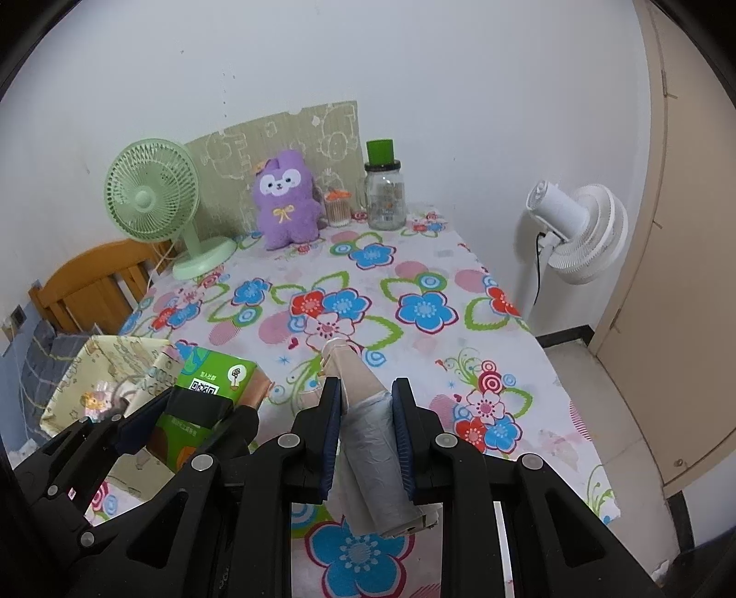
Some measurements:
Work out how far pixel (533,186) is from the camera's viewpoint. Give it in inches. Just the number. -> 26.1
In this picture, how far from the camera is pixel (576,286), in inches? Just the number. -> 37.0
camera to pixel (386,128) distance pls
Give it in inches. Just the number. -> 22.0
Let me check the distance from pixel (199,260) to pixel (576,286). Give it in inches. Just the number. -> 51.7
Pixel (386,128) from pixel (533,186), distance, in inches? Just the number. -> 18.1
How far off is pixel (290,368) from pixel (179,147), in inches? Just the number. -> 17.5
If you measured from the camera, would pixel (179,147) or pixel (199,260) be closer? -> pixel (179,147)
